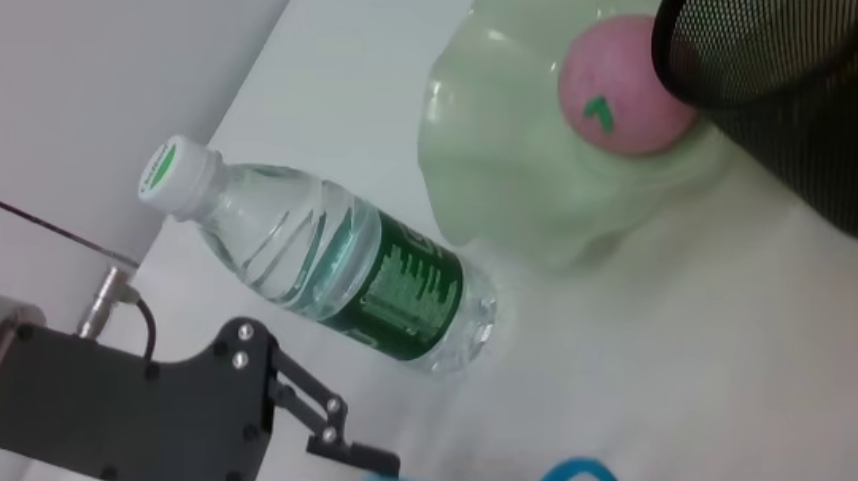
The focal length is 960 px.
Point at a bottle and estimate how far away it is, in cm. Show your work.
Pixel: (321, 256)
Endpoints: (148, 165), (488, 335)
Size in pixels = √((488 - 148)² + (335 - 165)²) = 380 px
Real size ≈ 17.9 cm
Depth = focal length · real size / size in pixels = 960 · 17.9 / 380 = 45.2 cm
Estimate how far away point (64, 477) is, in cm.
74.1
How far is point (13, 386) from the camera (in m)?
0.330
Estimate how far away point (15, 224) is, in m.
0.826
